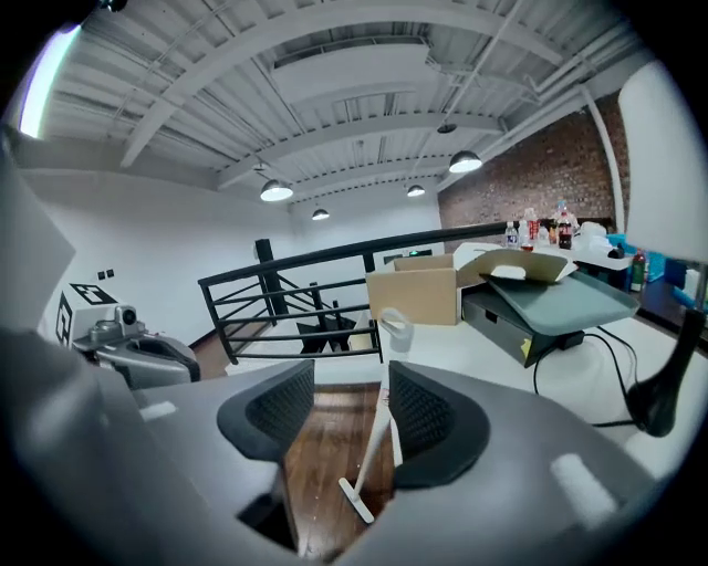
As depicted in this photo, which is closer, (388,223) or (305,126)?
(305,126)

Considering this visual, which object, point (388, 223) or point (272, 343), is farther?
point (388, 223)

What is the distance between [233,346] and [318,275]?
181.42 inches

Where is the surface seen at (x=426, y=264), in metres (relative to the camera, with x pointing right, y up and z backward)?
(0.277, 0.051, -0.575)

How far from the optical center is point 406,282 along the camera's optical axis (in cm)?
38.5

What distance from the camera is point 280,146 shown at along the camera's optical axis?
2.285 m

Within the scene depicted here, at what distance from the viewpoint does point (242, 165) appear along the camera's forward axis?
2411 millimetres

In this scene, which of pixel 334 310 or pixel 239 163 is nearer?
pixel 334 310

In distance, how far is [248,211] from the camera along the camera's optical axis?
3.626m

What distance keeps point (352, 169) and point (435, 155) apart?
229.1 cm

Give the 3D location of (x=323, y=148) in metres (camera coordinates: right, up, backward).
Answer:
(-0.529, 2.593, -2.819)

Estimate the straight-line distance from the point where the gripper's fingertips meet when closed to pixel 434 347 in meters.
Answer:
0.272

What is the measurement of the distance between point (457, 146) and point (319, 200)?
4.758 meters

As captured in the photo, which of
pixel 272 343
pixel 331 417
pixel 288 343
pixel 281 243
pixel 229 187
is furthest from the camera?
pixel 281 243

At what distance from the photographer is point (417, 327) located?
38.0 cm

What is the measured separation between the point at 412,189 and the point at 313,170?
109.51 inches

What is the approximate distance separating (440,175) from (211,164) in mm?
6689

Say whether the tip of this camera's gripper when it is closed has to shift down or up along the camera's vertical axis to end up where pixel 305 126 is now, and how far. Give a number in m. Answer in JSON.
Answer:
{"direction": "up", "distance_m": 2.468}

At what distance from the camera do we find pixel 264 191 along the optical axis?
2158 millimetres

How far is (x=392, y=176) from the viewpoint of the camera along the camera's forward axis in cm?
505.8

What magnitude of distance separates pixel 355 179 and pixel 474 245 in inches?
175.31

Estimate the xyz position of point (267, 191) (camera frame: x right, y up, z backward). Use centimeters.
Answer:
(-123.3, 129.4, -217.6)

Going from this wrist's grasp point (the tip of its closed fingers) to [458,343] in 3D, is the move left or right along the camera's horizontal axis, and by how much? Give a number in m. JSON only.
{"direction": "right", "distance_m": 0.223}

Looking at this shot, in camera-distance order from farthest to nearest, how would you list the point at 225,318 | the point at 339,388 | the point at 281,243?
1. the point at 281,243
2. the point at 225,318
3. the point at 339,388

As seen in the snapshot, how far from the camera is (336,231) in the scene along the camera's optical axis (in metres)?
6.059

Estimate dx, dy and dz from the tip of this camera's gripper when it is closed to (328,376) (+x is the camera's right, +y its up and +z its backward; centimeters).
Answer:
(-16.3, -69.6, -106.2)

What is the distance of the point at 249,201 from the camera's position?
364.1cm
